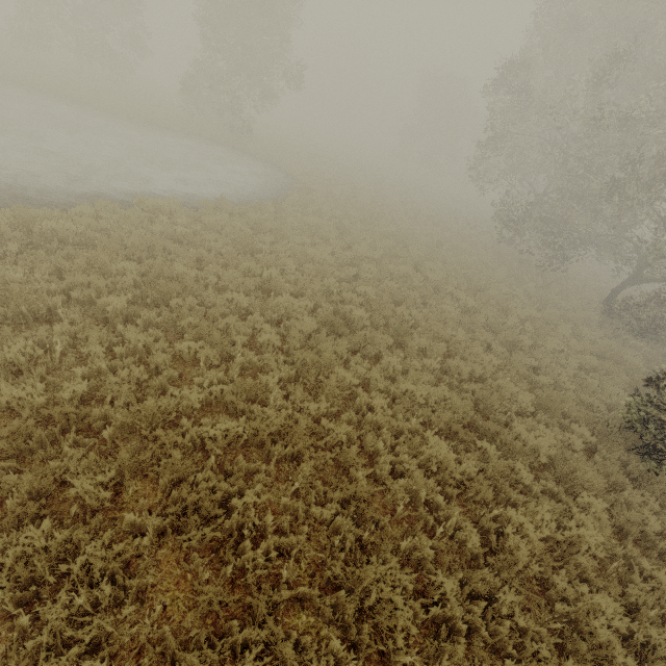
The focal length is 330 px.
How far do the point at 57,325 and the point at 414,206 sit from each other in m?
24.7

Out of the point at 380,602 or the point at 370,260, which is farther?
the point at 370,260

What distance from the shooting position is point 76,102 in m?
21.8

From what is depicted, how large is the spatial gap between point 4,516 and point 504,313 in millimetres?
15134

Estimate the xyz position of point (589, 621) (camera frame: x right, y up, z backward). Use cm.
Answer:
(345, -389, -448)

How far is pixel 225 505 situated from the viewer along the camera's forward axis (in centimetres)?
470

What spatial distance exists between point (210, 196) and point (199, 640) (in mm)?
15678

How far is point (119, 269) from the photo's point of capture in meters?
7.60

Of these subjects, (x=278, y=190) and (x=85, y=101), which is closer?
(x=278, y=190)

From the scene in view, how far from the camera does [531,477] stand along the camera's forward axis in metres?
6.37

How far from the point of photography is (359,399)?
677 centimetres

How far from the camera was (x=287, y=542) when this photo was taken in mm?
4328

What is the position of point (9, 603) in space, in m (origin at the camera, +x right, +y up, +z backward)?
(-3.01, -2.52, -3.10)

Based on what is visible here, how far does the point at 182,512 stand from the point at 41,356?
3805 mm

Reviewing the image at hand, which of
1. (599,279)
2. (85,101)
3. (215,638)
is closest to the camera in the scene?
(215,638)

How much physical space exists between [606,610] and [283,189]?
2102cm

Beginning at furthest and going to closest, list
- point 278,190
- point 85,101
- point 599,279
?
point 599,279, point 85,101, point 278,190

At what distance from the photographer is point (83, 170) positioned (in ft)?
43.3

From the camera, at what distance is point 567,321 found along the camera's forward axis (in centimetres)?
1527

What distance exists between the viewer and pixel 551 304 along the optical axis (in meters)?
16.3

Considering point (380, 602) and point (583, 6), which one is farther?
point (583, 6)
